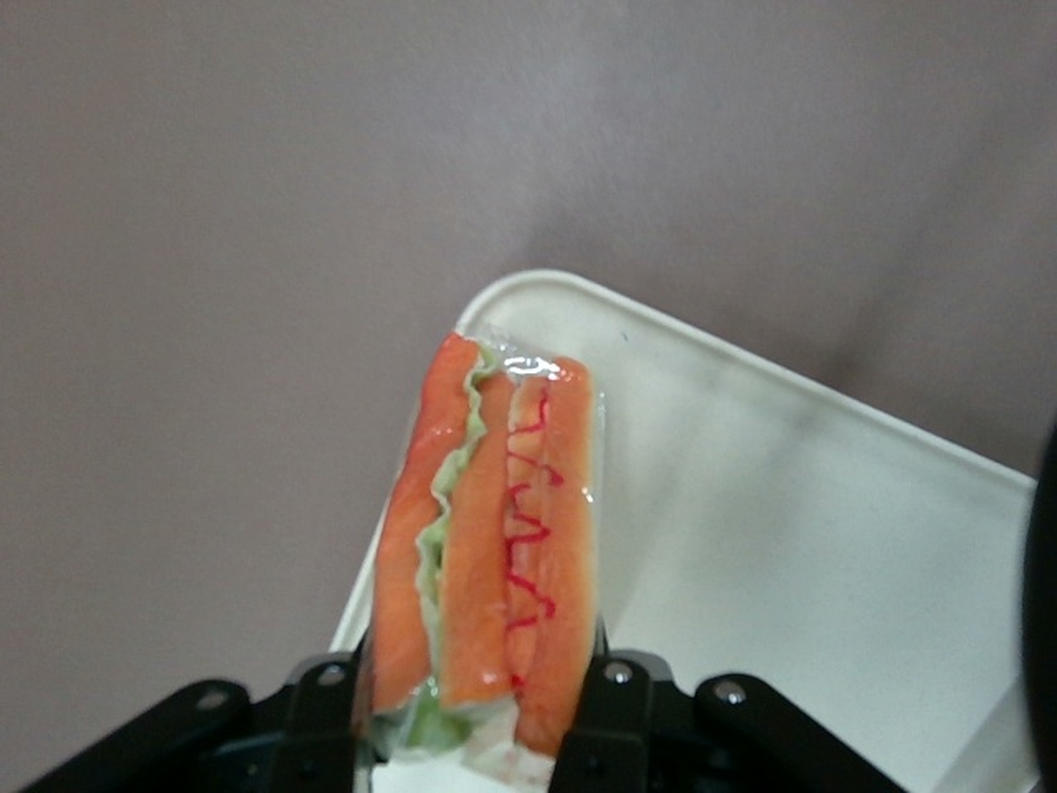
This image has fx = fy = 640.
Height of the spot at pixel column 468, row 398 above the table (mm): 65
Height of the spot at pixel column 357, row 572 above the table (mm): 0
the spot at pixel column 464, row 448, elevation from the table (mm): 81
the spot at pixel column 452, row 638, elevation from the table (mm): 124
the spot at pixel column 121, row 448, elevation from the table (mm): 0
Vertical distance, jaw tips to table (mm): 98
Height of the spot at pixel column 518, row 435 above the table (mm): 75
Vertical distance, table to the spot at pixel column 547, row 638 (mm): 124
